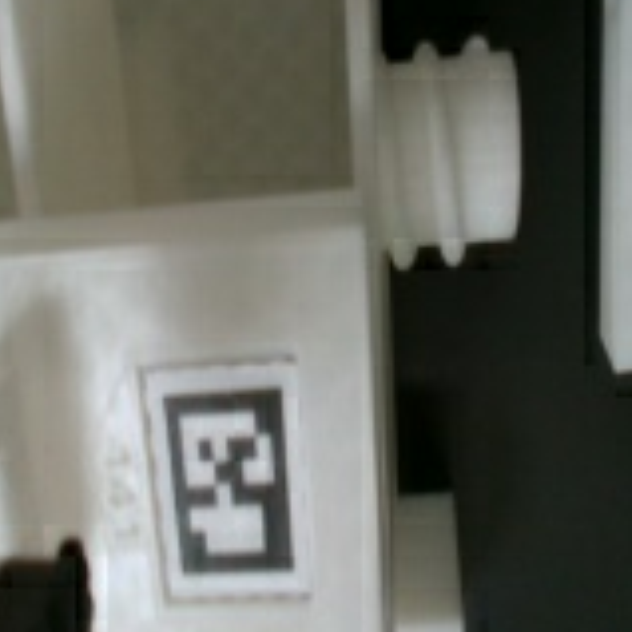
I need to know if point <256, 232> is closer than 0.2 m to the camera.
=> Yes
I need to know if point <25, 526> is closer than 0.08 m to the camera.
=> No
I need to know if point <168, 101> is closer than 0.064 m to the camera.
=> No
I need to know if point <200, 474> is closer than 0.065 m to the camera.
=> No
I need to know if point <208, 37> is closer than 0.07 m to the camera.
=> No
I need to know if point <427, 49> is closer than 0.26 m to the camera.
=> Yes
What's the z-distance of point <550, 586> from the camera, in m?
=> Roughly 0.169 m
